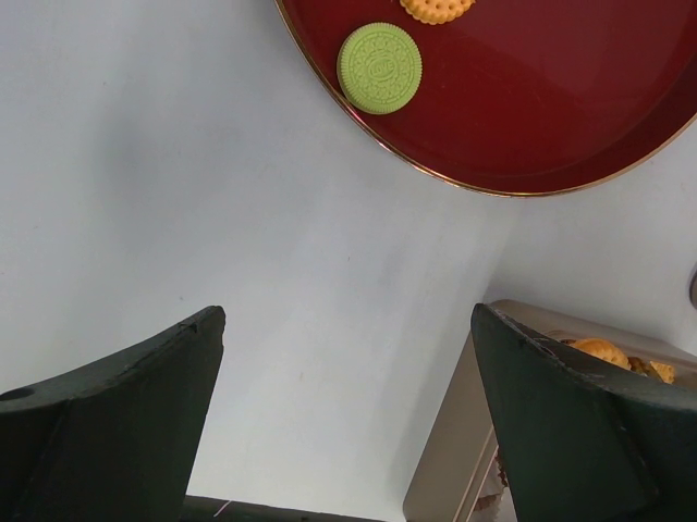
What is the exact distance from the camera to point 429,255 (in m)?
0.261

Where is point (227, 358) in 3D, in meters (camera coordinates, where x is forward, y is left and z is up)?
(0.248, 0.073, -0.055)

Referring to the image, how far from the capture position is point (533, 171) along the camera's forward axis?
25.6 centimetres

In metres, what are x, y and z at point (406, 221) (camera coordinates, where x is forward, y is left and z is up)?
(0.253, -0.032, 0.026)

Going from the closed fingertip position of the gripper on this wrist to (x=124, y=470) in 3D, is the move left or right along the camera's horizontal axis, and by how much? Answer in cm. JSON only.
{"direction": "left", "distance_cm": 4.4}

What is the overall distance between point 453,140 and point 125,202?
0.590 feet

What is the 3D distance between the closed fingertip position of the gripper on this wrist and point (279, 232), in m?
0.102

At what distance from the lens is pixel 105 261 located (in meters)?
0.220

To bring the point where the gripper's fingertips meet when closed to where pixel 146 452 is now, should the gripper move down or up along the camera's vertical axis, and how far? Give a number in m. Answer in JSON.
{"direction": "down", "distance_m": 0.024}

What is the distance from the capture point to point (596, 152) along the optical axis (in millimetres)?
263

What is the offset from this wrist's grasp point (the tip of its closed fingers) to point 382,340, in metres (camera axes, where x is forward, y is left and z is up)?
(0.119, -0.021, -0.031)

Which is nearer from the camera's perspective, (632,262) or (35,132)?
(35,132)

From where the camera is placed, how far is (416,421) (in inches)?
11.37

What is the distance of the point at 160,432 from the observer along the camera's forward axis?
0.327ft

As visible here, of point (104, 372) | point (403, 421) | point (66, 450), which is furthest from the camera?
point (403, 421)

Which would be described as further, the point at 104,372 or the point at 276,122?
the point at 276,122

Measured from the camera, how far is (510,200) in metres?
0.265

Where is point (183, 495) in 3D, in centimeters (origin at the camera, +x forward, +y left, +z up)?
(11.4, 4.6, -6.3)

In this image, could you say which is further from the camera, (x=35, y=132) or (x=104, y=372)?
(x=35, y=132)

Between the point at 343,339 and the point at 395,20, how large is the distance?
0.595 feet

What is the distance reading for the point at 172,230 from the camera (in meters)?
0.224

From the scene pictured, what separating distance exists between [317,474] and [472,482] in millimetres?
101

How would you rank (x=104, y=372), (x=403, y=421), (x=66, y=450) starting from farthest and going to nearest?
(x=403, y=421) → (x=104, y=372) → (x=66, y=450)

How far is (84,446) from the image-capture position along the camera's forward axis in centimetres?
7.2

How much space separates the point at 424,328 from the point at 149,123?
19.5 cm

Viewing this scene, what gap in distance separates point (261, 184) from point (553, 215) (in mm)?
186

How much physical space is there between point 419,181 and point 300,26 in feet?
0.338
